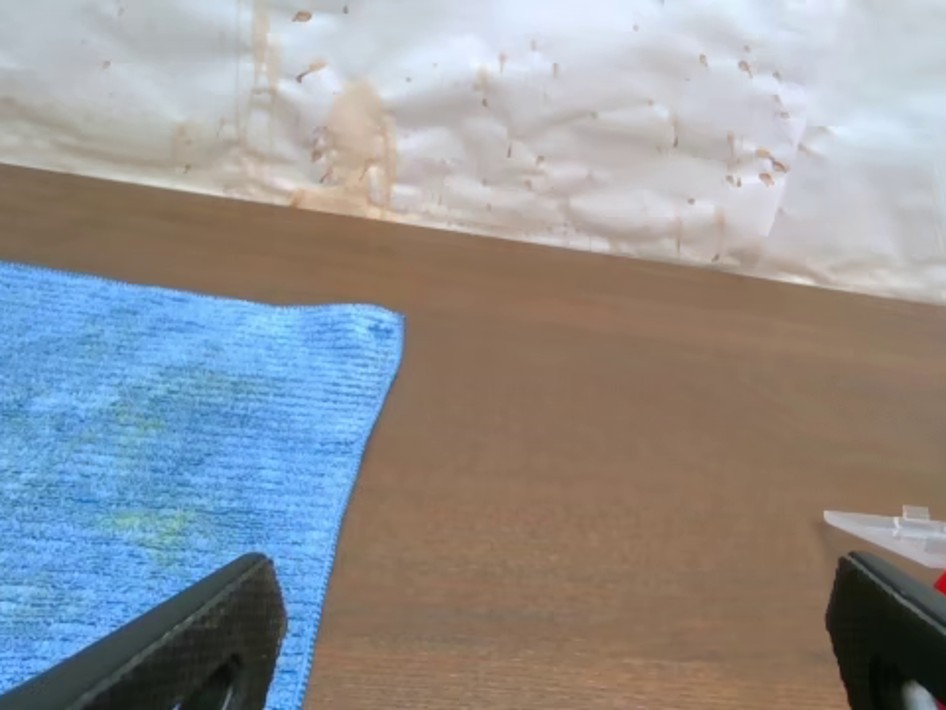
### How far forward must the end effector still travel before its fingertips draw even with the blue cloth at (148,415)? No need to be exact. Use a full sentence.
Looking down the gripper's axis, the fingertips are behind the blue cloth by 0.20 m.

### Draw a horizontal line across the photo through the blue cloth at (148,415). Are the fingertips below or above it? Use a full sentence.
The fingertips appear below the blue cloth at (148,415) in the photo.

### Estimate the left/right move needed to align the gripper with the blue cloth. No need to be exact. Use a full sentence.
Lining my fingers up with the blue cloth takes a sideways move of 0.21 m left.

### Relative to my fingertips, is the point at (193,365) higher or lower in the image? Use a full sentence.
The point at (193,365) is higher in the image.

